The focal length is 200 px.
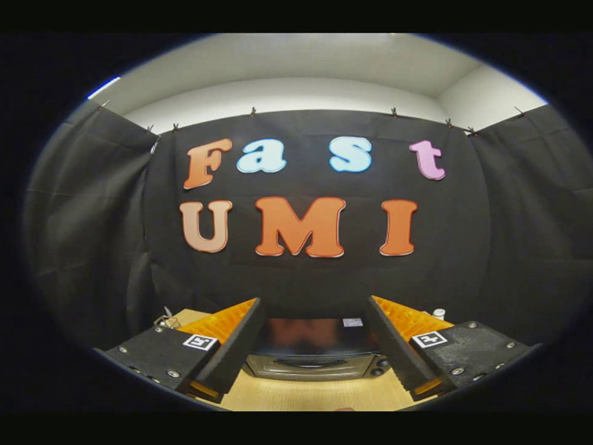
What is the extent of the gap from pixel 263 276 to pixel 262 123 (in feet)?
2.806

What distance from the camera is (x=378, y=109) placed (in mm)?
1310

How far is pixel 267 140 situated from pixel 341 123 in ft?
1.201

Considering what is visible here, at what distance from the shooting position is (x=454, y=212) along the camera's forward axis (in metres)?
0.760

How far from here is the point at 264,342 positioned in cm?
40.1

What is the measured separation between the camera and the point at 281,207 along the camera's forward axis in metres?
0.867

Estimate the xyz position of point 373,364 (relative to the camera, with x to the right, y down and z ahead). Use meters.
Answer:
(0.163, 0.364, 0.318)

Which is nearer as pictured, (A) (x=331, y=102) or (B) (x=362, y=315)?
(B) (x=362, y=315)

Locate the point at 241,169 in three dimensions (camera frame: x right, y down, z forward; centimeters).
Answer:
(-26.5, -28.6, 90.5)

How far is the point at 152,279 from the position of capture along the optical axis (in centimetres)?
92.0

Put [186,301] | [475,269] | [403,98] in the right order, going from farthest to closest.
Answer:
[403,98], [186,301], [475,269]

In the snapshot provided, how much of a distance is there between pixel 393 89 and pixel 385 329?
214.4 centimetres

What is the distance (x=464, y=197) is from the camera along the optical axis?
75.1cm

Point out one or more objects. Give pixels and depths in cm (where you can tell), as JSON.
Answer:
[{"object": "boxy dark metal toaster oven", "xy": [314, 352], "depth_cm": 35.7}, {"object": "light wooden desk", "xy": [311, 396]}]

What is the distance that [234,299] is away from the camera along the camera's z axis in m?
0.895

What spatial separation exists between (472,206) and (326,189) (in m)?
0.773

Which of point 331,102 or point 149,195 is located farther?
point 331,102

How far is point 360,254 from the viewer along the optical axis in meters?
0.819
